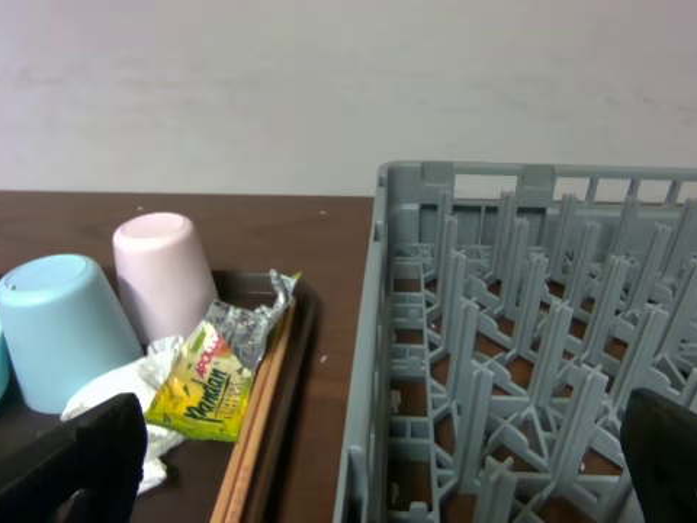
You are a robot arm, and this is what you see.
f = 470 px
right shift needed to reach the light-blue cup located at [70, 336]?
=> No
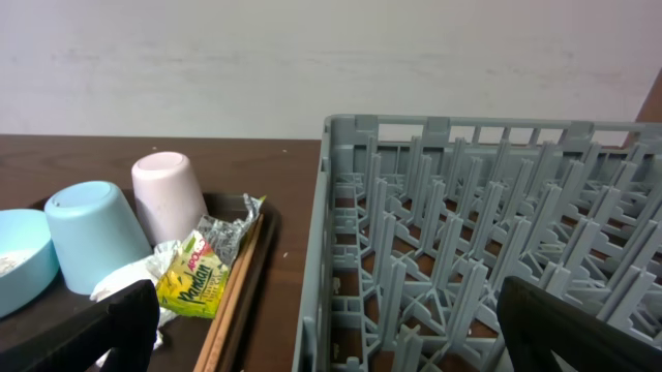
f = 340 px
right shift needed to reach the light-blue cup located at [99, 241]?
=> No
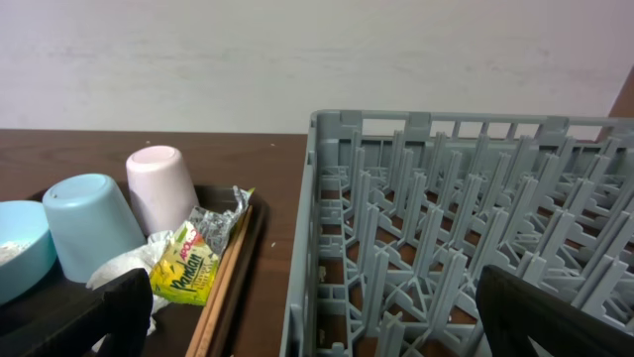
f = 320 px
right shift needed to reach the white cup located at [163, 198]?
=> No
